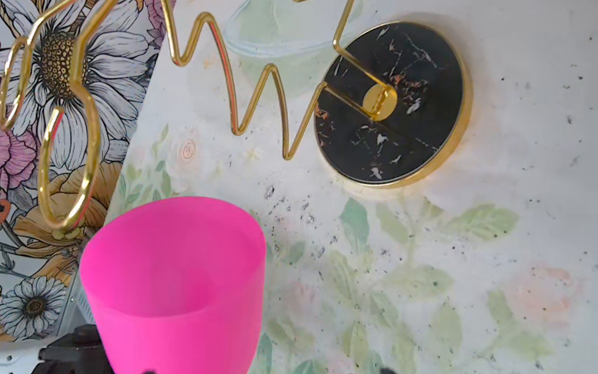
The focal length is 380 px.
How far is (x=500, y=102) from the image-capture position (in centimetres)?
33.7

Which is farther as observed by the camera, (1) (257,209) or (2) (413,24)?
(1) (257,209)

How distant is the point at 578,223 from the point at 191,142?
0.47 metres

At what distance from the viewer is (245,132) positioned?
1.679ft

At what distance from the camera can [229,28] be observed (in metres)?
0.56

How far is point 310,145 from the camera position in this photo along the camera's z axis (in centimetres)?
44.6

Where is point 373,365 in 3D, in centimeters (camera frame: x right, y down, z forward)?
(6.8, 15.7, 37.0)

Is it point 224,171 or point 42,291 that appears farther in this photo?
point 42,291

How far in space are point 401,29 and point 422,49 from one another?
0.105 ft

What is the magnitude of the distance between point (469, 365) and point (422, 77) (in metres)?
0.23

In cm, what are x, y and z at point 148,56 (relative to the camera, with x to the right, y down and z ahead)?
(-30.0, -24.0, 71.8)

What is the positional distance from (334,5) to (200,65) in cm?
24.5

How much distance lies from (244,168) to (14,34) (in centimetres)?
42.5

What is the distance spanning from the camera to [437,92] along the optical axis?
34.8 cm

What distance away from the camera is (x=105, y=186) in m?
0.74

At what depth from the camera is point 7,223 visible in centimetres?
63.6

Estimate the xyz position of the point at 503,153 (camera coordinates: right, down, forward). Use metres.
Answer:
(0.167, -0.026, 0.331)

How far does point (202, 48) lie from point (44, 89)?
0.923ft

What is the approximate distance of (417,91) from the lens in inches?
14.10

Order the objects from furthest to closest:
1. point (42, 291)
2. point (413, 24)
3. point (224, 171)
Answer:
point (42, 291), point (224, 171), point (413, 24)

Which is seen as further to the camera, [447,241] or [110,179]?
[110,179]

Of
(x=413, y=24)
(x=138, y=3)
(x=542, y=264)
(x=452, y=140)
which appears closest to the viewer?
(x=542, y=264)

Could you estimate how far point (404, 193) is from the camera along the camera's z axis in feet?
1.23
